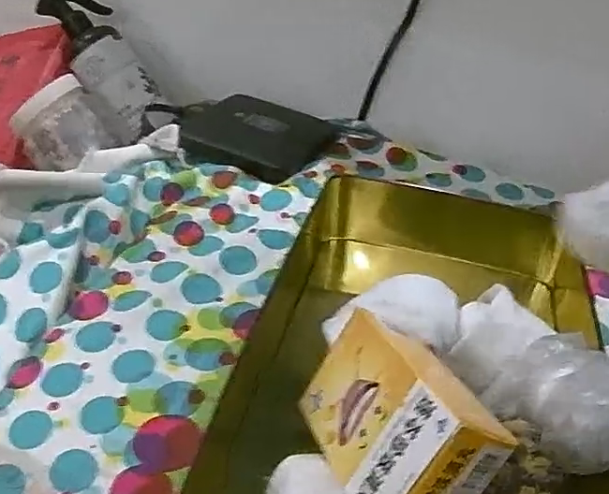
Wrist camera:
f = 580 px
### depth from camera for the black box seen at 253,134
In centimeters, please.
It's roughly 47.7 centimeters from the lens.

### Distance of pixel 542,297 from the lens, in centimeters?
The depth is 34.9 centimeters.

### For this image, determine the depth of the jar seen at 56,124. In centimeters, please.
About 43.5 centimeters.

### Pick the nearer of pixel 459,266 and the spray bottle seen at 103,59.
Pixel 459,266 is closest.

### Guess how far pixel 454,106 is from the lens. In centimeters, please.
About 48.9 centimeters from the camera.

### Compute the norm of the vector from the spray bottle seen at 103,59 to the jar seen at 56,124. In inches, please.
I'd say 3.7 inches.

